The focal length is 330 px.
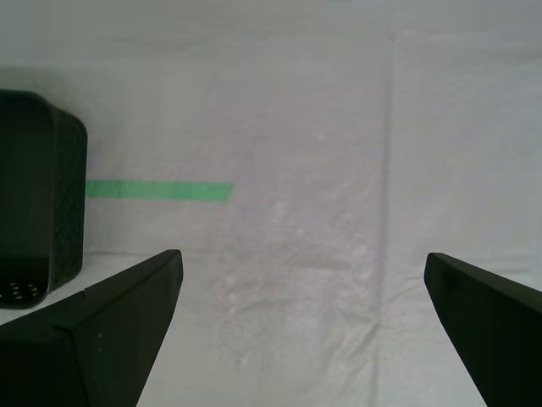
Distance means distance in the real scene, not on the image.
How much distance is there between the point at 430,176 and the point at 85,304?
34.9 cm

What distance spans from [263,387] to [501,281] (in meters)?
0.335

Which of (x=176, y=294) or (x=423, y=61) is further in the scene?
(x=423, y=61)

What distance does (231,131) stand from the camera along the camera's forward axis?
1.119 ft

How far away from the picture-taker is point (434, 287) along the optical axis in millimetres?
102

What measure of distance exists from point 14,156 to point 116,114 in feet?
0.376

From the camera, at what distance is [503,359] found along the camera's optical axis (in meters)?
0.075

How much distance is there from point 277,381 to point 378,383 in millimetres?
111

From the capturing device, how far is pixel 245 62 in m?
0.337

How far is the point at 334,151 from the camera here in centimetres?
34.4

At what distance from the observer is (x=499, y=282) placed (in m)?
0.082

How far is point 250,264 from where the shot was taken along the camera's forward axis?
1.144 feet

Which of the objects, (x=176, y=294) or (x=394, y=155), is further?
(x=394, y=155)

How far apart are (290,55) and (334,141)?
10.0 centimetres

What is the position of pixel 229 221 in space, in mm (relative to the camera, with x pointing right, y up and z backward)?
(-50, -17, -346)

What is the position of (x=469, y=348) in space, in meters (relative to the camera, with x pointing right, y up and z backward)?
(0.051, -0.038, -0.086)

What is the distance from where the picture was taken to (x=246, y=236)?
0.347 meters

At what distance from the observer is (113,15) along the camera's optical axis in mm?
333

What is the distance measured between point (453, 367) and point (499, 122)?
270 mm

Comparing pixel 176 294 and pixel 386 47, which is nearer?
pixel 176 294

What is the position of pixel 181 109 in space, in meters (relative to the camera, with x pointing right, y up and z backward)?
(-0.100, 0.099, -0.339)
